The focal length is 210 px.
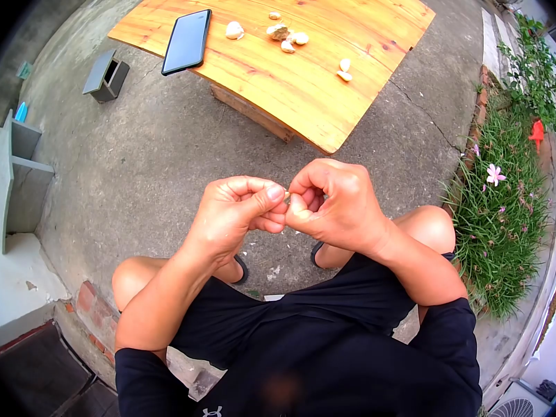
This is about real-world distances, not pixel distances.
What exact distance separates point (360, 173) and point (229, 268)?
57.1cm

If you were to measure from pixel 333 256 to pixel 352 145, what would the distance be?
1.499ft

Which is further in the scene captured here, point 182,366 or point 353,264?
point 182,366

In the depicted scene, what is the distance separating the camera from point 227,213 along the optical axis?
22.5 cm

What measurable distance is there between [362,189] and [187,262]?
0.21 metres

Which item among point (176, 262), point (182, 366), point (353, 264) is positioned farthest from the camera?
point (182, 366)

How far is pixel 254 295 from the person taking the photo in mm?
782

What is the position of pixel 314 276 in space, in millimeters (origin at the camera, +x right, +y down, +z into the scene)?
(138, 263, 786)

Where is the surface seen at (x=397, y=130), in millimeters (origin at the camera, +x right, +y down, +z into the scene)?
(534, -356, 809)

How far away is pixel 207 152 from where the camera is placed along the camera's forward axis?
79.1 cm

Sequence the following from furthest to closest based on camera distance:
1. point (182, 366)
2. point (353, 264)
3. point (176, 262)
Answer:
point (182, 366) → point (353, 264) → point (176, 262)

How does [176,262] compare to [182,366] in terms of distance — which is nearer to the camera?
[176,262]

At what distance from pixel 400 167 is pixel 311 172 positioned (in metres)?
0.77

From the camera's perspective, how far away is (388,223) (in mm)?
235

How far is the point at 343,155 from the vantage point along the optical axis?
2.640 feet

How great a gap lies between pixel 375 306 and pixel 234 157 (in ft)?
2.25

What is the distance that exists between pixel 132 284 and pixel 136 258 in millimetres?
54

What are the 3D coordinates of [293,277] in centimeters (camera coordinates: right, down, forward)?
(5.6, 26.4, 78.6)

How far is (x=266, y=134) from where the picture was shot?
2.603ft

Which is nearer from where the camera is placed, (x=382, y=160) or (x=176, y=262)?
(x=176, y=262)

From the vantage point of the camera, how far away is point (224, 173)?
791 mm

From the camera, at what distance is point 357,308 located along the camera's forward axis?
406 millimetres

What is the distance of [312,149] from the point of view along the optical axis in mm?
790
